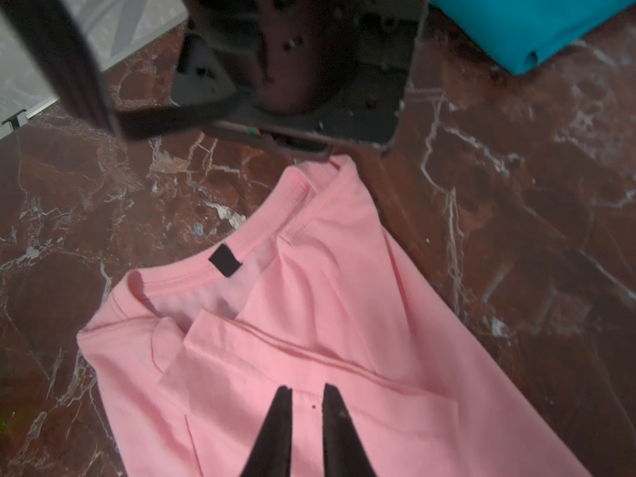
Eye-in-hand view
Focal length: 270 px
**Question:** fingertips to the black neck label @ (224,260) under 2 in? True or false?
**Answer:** False

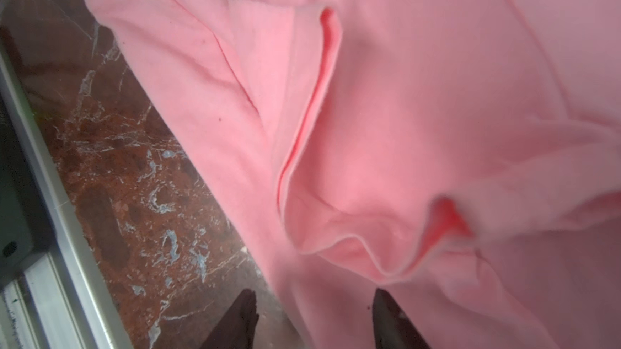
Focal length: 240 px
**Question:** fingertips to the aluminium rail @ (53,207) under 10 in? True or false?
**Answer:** True

